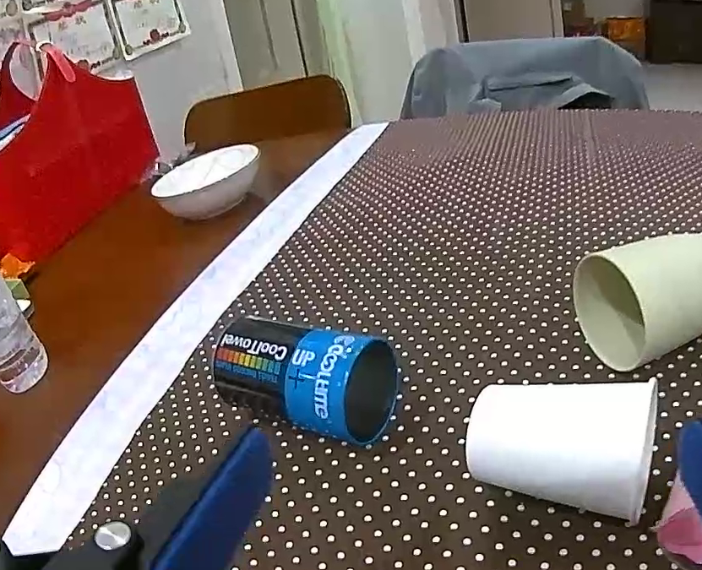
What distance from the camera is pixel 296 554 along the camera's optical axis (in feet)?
0.842

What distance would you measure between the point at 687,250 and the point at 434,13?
2.595m

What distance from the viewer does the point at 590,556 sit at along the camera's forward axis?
0.684 feet

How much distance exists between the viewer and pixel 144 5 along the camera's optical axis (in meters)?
1.191

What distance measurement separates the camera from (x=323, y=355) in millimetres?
296

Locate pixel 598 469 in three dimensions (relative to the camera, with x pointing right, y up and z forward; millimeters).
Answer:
(103, -81, 196)

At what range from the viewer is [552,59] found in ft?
3.074

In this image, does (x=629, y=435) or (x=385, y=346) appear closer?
(x=629, y=435)

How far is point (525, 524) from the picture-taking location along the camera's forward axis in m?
0.235

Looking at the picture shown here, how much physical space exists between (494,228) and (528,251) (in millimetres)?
60

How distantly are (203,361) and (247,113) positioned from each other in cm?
84.1

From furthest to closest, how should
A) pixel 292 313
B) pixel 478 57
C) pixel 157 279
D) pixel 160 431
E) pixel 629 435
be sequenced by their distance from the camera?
pixel 478 57, pixel 157 279, pixel 292 313, pixel 160 431, pixel 629 435

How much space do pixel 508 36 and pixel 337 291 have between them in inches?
144.34

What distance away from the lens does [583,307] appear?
0.329 m

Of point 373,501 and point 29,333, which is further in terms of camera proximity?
point 29,333

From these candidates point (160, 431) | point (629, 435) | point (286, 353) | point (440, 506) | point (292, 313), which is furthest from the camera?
point (292, 313)

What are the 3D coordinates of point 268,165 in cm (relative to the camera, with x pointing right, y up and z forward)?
(-14.2, 19.3, 83.9)

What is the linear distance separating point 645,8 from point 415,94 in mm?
4296

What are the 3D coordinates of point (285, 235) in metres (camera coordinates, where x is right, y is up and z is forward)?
(-0.075, 0.056, 0.592)

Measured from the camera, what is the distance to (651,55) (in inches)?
146.36

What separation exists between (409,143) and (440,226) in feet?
0.934

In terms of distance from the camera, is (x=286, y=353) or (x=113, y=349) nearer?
(x=286, y=353)

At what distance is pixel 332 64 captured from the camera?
227.6 centimetres
